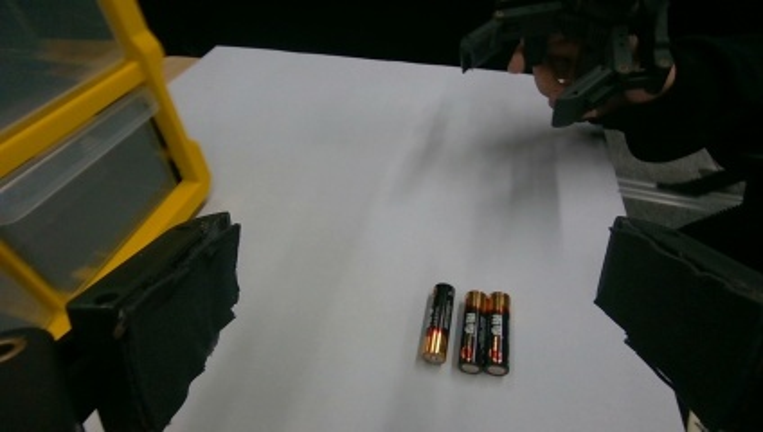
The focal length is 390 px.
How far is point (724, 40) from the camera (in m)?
0.329
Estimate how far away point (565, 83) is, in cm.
32.4
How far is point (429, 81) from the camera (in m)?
0.473
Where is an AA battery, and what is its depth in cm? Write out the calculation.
Location: (475, 301)
Edges: (471, 373), (475, 290)
Size in the image = √((475 − 471)² + (373 − 290)²) = 83 px
Physical size ≈ 5.0 cm
Distance = focal length × physical size / size in the image = 390 × 5.0 / 83 = 23.5 cm
